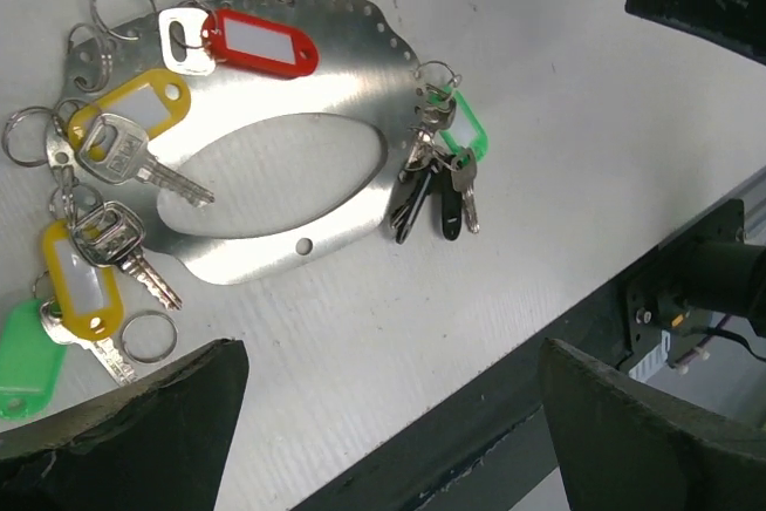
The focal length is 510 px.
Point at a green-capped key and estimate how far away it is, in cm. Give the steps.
Location: (31, 354)
Opposite edges: (8, 418), (40, 322)
Size in pixels = √((40 − 8)² + (418 − 322)²) = 101 px
Actual size ≈ 3.8 cm
Depth = focal length × actual size ÷ size in pixels = 510 × 3.8 ÷ 101 = 19.2 cm
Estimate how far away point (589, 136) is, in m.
0.354
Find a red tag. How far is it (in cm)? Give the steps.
Location: (254, 43)
Opposite edges: (203, 29), (318, 62)
Size in pixels = √((318 − 203)² + (62 − 29)²) = 120 px
Actual size ≈ 4.8 cm
Depth = focal length × actual size ÷ size in pixels = 510 × 4.8 ÷ 120 = 20.4 cm
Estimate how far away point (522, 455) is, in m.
0.381
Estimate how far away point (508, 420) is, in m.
0.365
